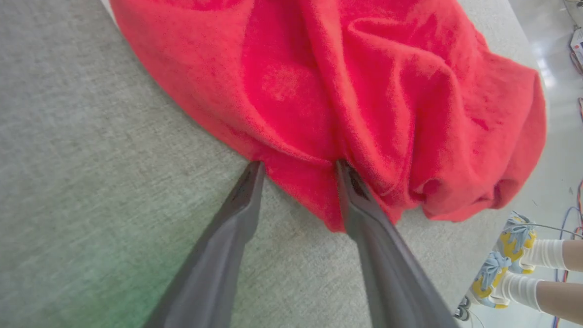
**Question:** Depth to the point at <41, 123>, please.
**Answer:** ~7.4 centimeters

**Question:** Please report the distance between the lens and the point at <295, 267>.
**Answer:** ~11.1 centimeters

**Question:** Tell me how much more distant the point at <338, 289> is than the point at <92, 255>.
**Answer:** ~4.2 centimeters

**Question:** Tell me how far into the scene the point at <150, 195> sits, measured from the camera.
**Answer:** ~8.6 centimeters

